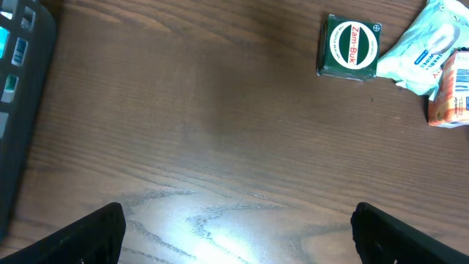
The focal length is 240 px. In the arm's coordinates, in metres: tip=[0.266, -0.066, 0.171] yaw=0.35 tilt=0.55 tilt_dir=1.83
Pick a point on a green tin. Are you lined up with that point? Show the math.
Green tin: pixel (349, 42)
Spot straight below the gripper: (226, 175)
Error right in the image ≈ 0.135 m
Error up in the image ≈ 0.151 m
Image right, in the arm's axes = (cos(yaw), sin(yaw)) = (cos(0.35), sin(0.35)) = (0.939, 0.343)
Image up, in the arm's axes = (-sin(yaw), cos(yaw)) = (-0.343, 0.939)
Move = error right × image right + error up × image up = 0.135 × (0.939, 0.343) + 0.151 × (-0.343, 0.939) = (0.075, 0.188) m
Goal = tip + move = (0.266, -0.066) + (0.075, 0.188) = (0.341, 0.122) m
Distance to move = √(0.075² + 0.188²) = 0.202 m
Lined up (within 0.02 m)? 0.202 ≥ 0.02, so no
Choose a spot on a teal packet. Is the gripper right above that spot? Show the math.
Teal packet: pixel (437, 33)
Spot straight below the gripper: (226, 175)
Error right in the image ≈ 0.233 m
Error up in the image ≈ 0.162 m
Image right, in the arm's axes = (cos(yaw), sin(yaw)) = (cos(0.35), sin(0.35)) = (0.939, 0.343)
Image up, in the arm's axes = (-sin(yaw), cos(yaw)) = (-0.343, 0.939)
Move = error right × image right + error up × image up = 0.233 × (0.939, 0.343) + 0.162 × (-0.343, 0.939) = (0.163, 0.232) m
Goal = tip + move = (0.266, -0.066) + (0.163, 0.232) = (0.429, 0.166) m
Distance to move = √(0.163² + 0.232²) = 0.284 m
Lined up (within 0.02 m)? 0.284 ≥ 0.02, so no
